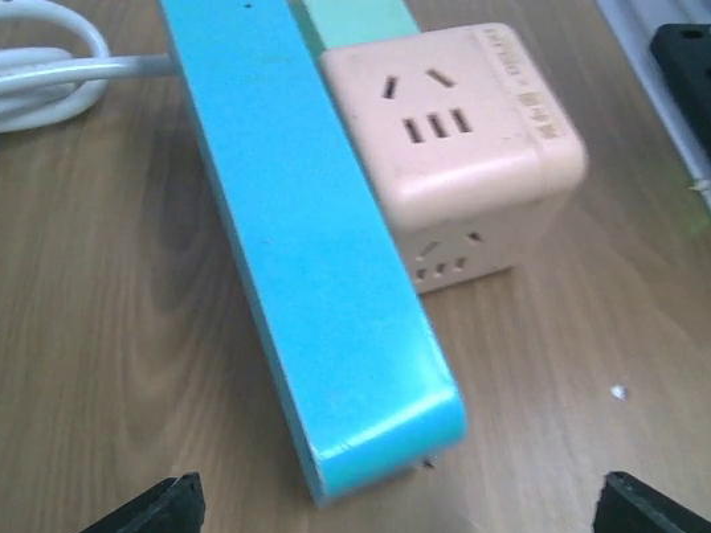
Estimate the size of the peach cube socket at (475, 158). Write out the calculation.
Physical span ≈ 7.3 cm
Edge pixels: (421, 33), (521, 262)
Span in the image = √((521 - 421)² + (262 - 33)²) = 250 px
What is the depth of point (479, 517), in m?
0.136
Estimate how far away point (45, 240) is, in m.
0.174
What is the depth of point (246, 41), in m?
0.143
